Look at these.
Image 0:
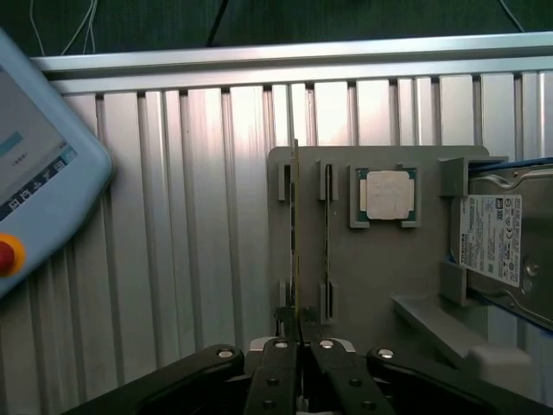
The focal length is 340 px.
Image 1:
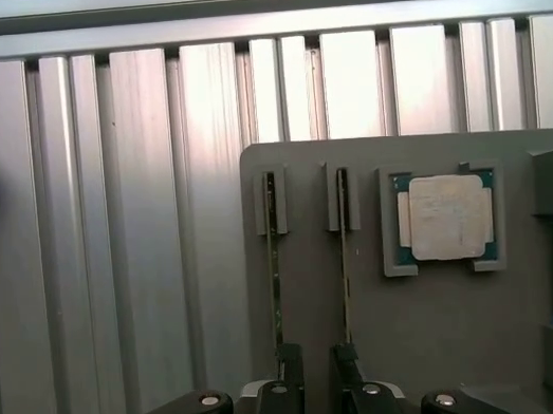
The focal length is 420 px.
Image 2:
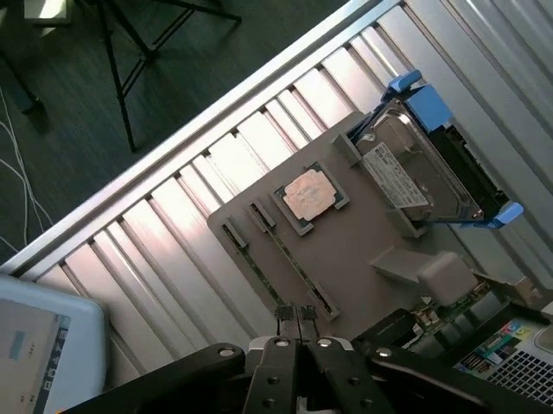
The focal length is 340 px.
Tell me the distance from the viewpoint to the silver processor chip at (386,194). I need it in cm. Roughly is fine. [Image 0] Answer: ~30 cm
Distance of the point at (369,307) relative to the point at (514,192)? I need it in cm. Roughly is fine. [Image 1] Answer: ~10 cm
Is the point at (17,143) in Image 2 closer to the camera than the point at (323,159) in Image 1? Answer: no
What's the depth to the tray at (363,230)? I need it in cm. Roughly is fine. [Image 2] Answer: ~36 cm
